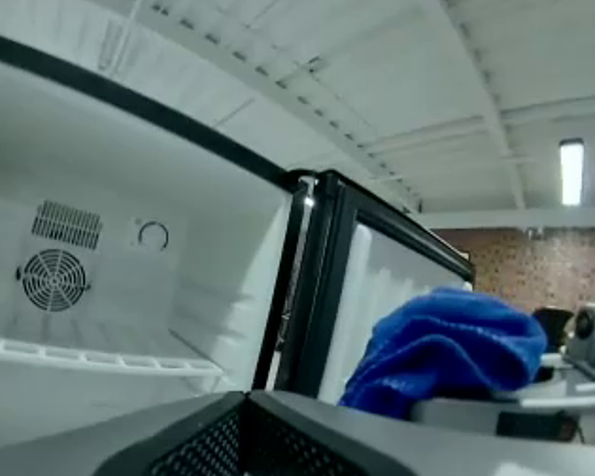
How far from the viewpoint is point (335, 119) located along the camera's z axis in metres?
2.895

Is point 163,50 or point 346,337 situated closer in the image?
point 346,337

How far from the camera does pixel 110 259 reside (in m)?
0.341

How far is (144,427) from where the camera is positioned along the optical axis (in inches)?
2.64

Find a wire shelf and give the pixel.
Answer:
(4, 333)

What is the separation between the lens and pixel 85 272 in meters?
0.314

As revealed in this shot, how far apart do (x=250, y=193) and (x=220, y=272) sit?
9.9 cm

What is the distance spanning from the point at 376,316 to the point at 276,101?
2.578m

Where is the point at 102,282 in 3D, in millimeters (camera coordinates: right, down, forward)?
(-265, 61, 331)

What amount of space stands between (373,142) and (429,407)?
10.917ft

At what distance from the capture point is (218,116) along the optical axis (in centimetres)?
308.1

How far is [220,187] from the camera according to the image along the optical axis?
0.946 ft

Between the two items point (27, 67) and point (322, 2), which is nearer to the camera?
point (27, 67)

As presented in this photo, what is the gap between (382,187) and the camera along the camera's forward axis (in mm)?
3824

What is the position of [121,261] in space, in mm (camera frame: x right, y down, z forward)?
(-246, 33, 352)

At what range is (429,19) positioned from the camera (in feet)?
5.164

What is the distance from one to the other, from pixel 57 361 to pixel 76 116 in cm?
19.9

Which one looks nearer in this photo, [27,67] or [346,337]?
[27,67]
